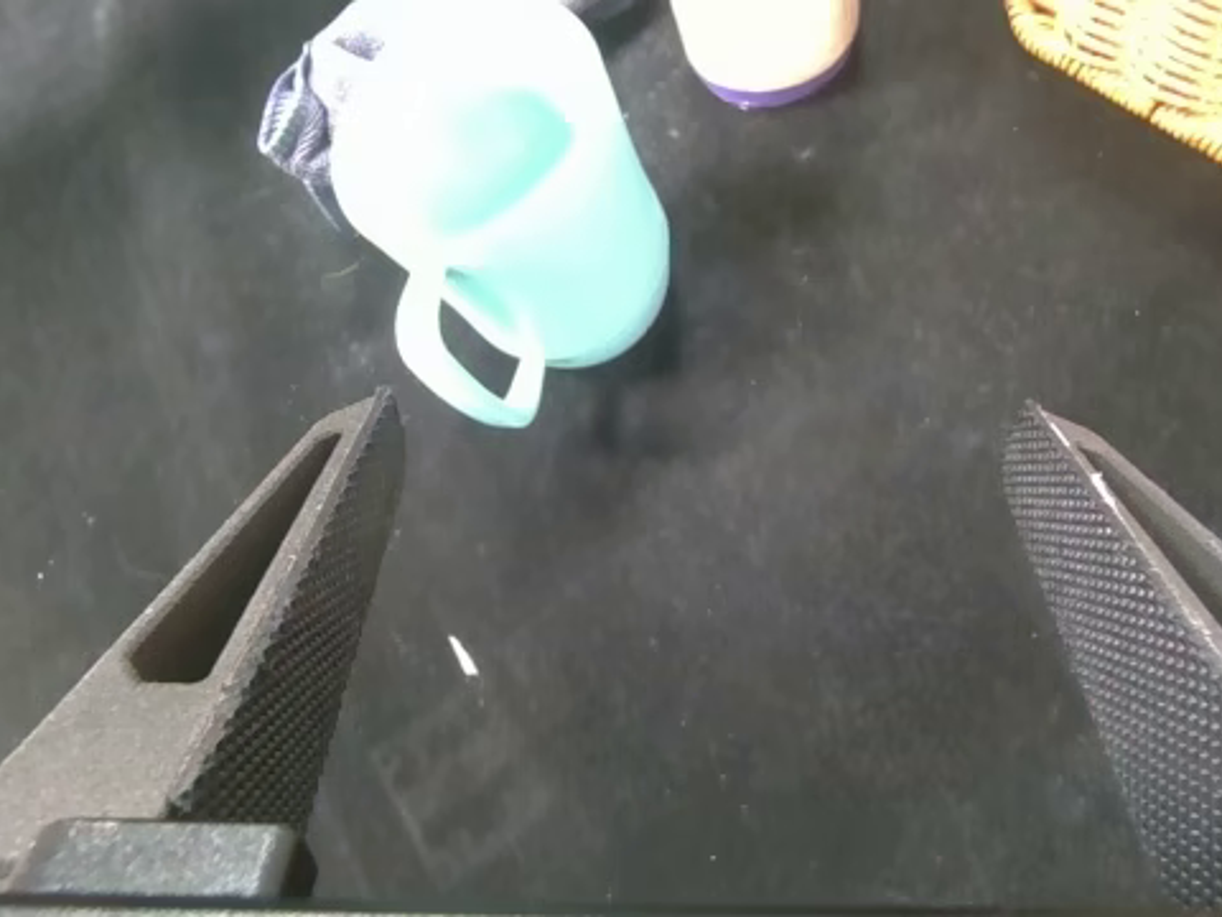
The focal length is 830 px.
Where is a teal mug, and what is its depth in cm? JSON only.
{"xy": [490, 182], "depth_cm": 23.3}
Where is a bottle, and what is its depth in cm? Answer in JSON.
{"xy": [767, 47], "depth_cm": 27.7}
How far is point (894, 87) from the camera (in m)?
0.28
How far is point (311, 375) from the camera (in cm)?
32.5
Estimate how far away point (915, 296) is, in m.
0.26
